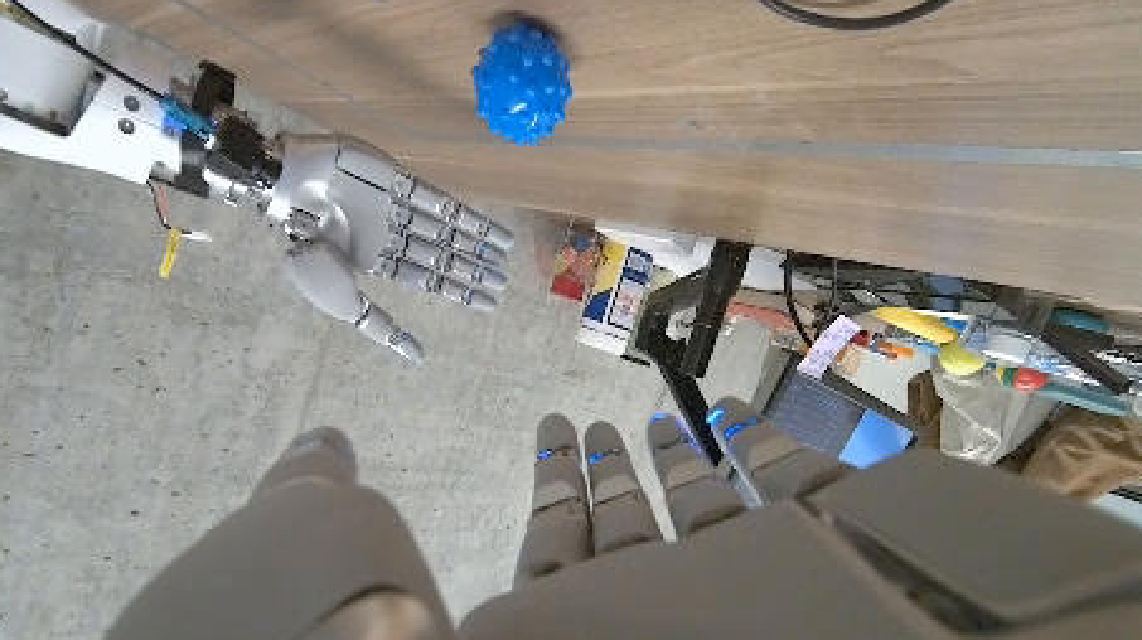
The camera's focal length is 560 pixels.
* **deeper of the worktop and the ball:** The ball
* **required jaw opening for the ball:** 5.2 centimeters
